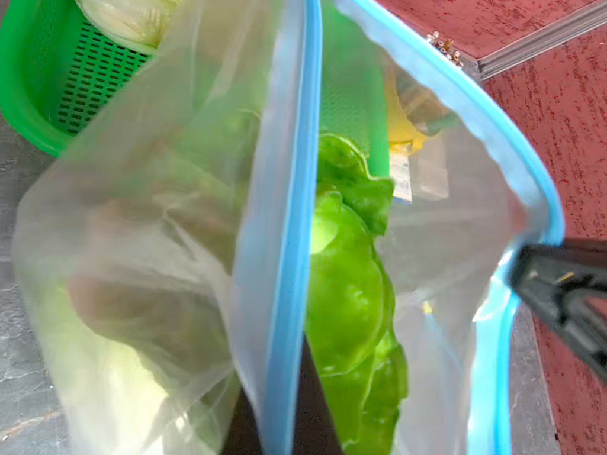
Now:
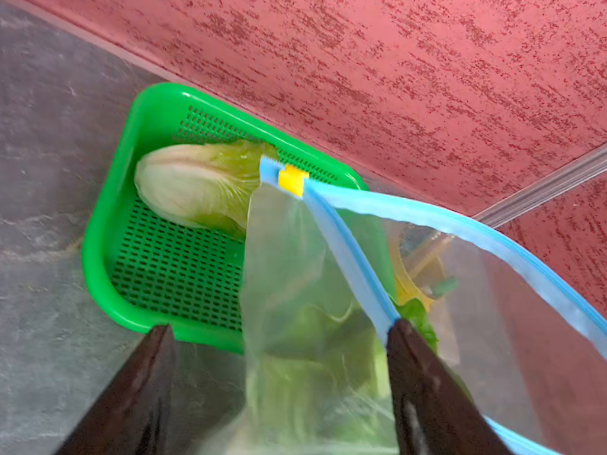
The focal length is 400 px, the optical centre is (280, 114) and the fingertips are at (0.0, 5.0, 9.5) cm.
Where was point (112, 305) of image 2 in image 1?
[31, 129]
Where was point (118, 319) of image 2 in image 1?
[39, 144]
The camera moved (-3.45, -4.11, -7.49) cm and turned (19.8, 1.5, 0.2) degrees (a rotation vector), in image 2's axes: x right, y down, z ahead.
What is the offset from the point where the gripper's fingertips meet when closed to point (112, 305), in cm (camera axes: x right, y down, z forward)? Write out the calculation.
Match in image 1: (31, 129)
Lens distortion: small
Corrected for the turn = (31, 129) rotated by (-19.8, -1.5, -0.2) degrees = (-4, 278)
Disparity in x = -4 − 112 = -116 px
Pixels from centre = -4 − 280 = -284 px
Depth = (focal length × move right − pixels from centre × move ahead) / disparity = (400 × (-3.45) − (-284) × (-7.49)) / (-116) = (-1380 − 2127.16) / (-116) = -3507.16 / (-116) = 30.2 cm
Right of the camera ≈ -12.8 cm
Down from the camera ≈ 13.6 cm
Offset = (right, down, depth) − fingertips = (-12.8, 13.6, 30.2) − (0.0, 5.0, 9.5) = (-12.8, 8.6, 20.7) cm
Between the fingers? no
